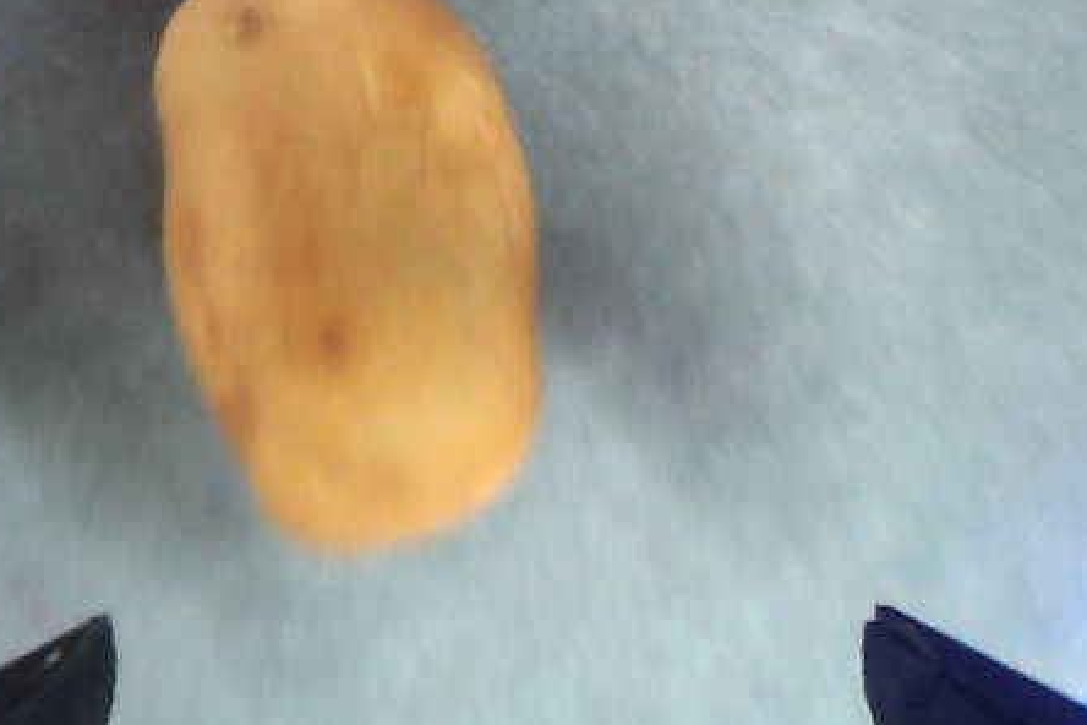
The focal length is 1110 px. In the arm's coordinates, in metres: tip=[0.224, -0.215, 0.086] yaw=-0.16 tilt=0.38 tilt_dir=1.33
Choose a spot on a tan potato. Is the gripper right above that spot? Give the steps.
Tan potato: at (346, 180)
Spot straight below the gripper: (480, 573)
Offset right in the picture: about -0.020 m
Offset up in the picture: about 0.063 m
Picture right, in the arm's axes = (cos(yaw), sin(yaw)) = (cos(-0.16), sin(-0.16)) = (0.987, -0.159)
Picture up, in the arm's axes = (-sin(yaw), cos(yaw)) = (0.159, 0.987)
Move = offset right * picture right + offset up * picture up = -0.020 * (0.987, -0.159) + 0.063 * (0.159, 0.987) = (-0.010, 0.065) m
Target = tip + move = (0.224, -0.215) + (-0.010, 0.065) = (0.214, -0.150) m
Distance to move = sqrt((-0.010)^2 + 0.065^2) = 0.066 m
Lined up (within 0.02 m)? 0.066 >= 0.02, so no
